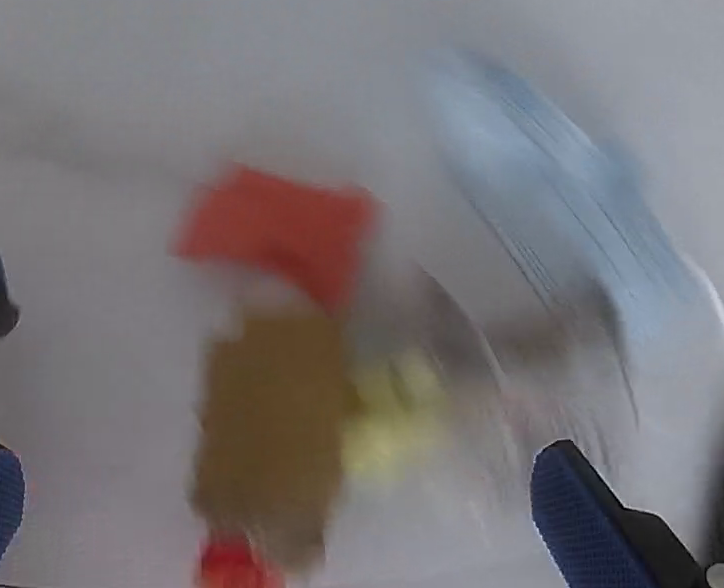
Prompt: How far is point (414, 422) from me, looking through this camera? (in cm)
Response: About 22.8cm.

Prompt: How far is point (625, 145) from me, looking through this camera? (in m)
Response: About 0.285m.

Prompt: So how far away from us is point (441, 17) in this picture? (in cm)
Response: About 30.7cm.

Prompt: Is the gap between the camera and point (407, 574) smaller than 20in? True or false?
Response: True.

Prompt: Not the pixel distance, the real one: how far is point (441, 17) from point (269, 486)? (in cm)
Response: About 25.0cm.

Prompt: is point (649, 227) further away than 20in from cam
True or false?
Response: False.

